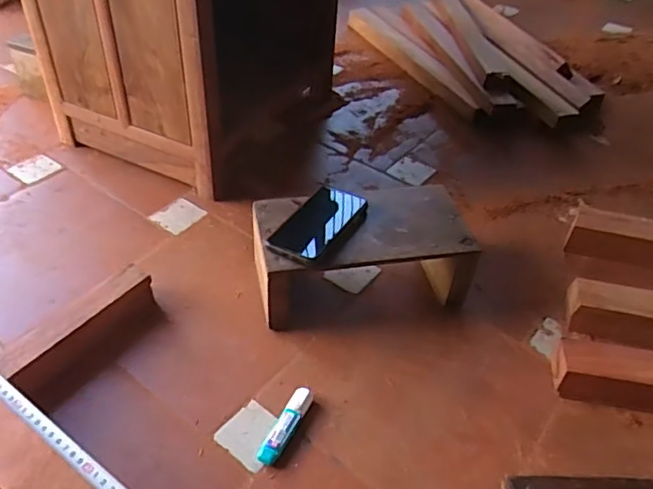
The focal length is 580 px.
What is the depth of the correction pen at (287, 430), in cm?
70.3
